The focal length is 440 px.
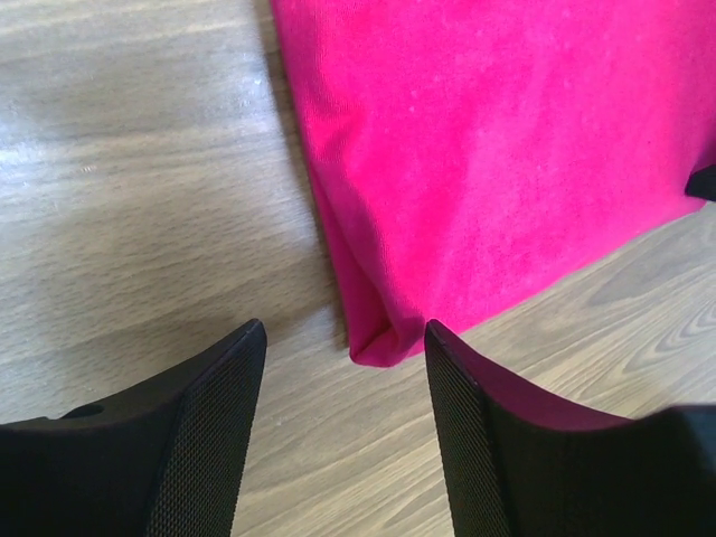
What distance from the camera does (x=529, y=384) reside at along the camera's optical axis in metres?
0.090

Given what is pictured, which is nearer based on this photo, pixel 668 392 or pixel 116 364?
pixel 116 364

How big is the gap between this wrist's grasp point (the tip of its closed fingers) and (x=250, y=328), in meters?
0.031

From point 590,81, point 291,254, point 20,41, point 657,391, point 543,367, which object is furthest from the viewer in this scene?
point 657,391

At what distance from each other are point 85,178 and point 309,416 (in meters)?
0.119

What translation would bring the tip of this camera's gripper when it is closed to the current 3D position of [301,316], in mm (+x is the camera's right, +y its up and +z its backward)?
(-16, 3, -19)

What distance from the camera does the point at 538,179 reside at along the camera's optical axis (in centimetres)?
19.0

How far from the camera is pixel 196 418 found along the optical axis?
0.087 metres

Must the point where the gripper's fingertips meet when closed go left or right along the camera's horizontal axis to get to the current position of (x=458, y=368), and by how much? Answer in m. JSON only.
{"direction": "right", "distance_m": 0.028}

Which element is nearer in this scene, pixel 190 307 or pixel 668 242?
pixel 190 307

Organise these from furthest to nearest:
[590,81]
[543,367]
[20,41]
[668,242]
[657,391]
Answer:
1. [657,391]
2. [668,242]
3. [543,367]
4. [590,81]
5. [20,41]

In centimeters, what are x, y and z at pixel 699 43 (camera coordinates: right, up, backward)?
(16.8, 11.4, -21.5)

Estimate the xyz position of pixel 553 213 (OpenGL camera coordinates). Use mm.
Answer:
(87, 28, -198)

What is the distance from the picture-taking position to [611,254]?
25.1cm

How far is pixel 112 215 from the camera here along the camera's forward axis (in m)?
0.129

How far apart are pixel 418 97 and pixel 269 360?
0.364 ft

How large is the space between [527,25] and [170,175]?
0.144 m

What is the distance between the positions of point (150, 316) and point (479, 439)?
0.111 m

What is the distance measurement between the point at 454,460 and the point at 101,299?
11.3 centimetres

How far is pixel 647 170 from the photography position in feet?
0.722

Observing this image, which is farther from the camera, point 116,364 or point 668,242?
point 668,242

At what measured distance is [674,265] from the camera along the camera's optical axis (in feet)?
0.943

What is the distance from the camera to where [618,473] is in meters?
0.042

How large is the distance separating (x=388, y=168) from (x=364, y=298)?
50mm

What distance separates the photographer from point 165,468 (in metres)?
0.074

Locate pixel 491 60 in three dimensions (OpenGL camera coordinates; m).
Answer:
(0.050, 0.081, -0.165)

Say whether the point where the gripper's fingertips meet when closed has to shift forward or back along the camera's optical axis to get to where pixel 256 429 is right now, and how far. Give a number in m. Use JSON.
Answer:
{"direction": "forward", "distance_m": 0.022}
